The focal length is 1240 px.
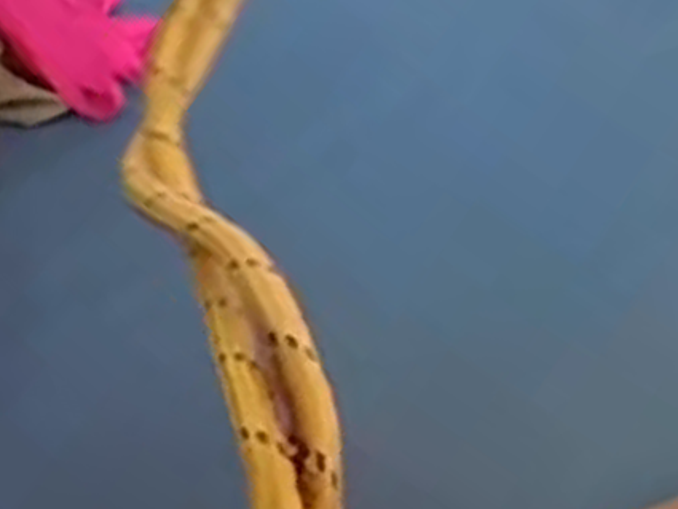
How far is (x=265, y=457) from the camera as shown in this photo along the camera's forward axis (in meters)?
0.383

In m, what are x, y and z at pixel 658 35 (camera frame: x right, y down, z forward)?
(0.233, -0.161, 0.923)

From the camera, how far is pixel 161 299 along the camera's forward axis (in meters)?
0.572

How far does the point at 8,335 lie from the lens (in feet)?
1.928

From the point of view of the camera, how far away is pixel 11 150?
68.6 cm

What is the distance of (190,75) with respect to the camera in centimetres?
56.9

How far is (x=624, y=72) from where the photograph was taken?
3.083 ft

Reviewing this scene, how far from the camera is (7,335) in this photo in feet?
1.929

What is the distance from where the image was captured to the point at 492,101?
1018 millimetres

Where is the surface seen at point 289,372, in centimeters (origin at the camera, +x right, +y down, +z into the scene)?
(-1.6, 3.8, 40.1)

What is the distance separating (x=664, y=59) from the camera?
3.011 feet

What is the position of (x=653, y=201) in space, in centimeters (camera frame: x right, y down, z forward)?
(24.1, -4.1, 97.7)
